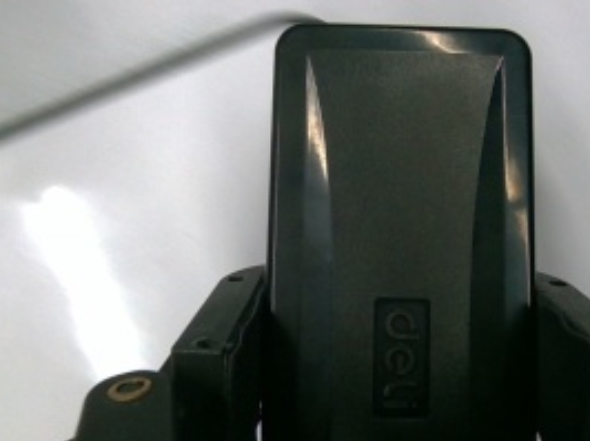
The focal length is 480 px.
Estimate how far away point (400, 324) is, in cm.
7.5
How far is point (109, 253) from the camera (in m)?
0.129
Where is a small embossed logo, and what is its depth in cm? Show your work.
Location: (402, 315)
Edge pixels: (399, 416), (403, 300)
Size in pixels = sqrt((403 - 399)^2 + (416 - 300)^2) = 116 px
Real size: about 1.8 cm
Depth = focal length * real size / size in pixels = 480 * 1.8 / 116 = 7.4 cm
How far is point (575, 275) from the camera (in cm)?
13.9
